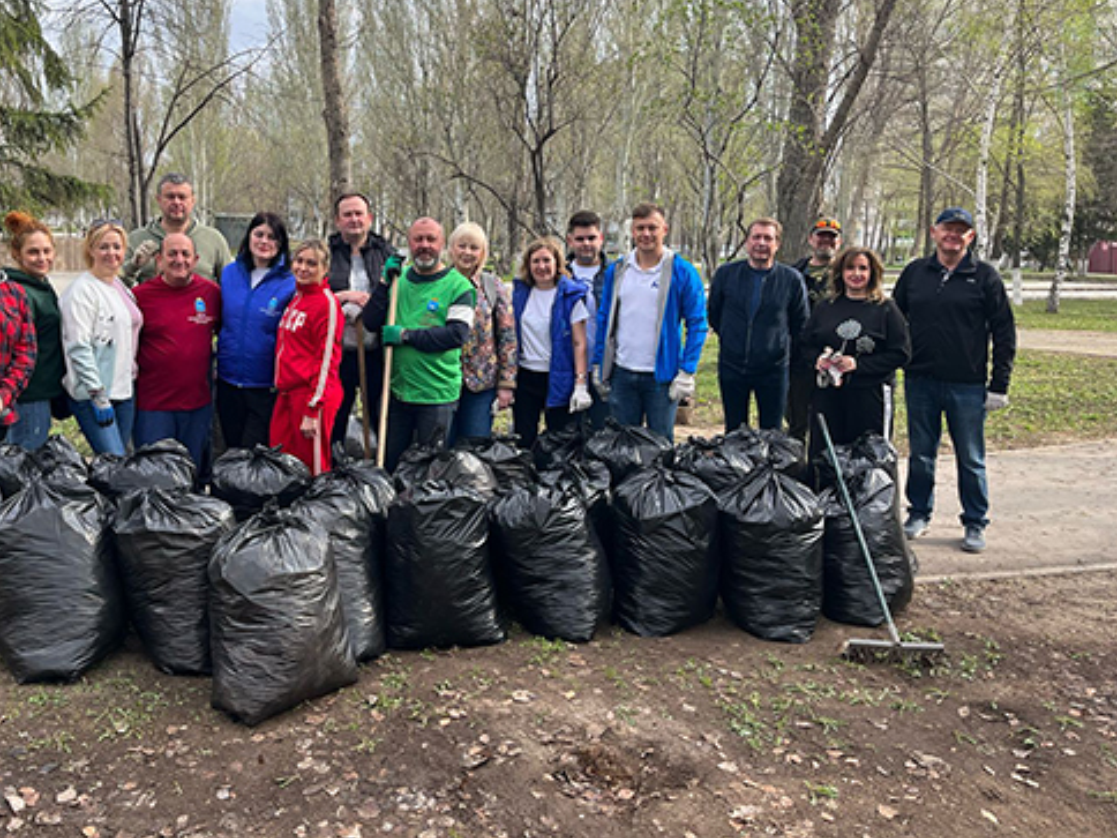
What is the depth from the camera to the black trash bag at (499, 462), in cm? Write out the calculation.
Edge pixels: (453, 448), (535, 473)
True size across the view: about 40.2 cm
Size in pixels = sqrt((535 - 453)^2 + (473 - 448)^2) = 86 px
Focal length: about 890 px
Distance = focal length * true size / size in pixels = 890 * 40.2 / 86 = 416.0 cm
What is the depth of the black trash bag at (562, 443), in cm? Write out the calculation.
Edge pixels: (532, 456), (586, 436)
True size across the view: about 30.4 cm
Size in pixels = sqrt((586 - 532)^2 + (456 - 436)^2) = 58 px
Distance = focal length * true size / size in pixels = 890 * 30.4 / 58 = 466.5 cm
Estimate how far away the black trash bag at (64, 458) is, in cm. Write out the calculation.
Edge pixels: (62, 434), (62, 486)
True size across the view: about 22.1 cm
Size in pixels = 486 - 434 = 52 px
Distance = focal length * true size / size in pixels = 890 * 22.1 / 52 = 378.2 cm
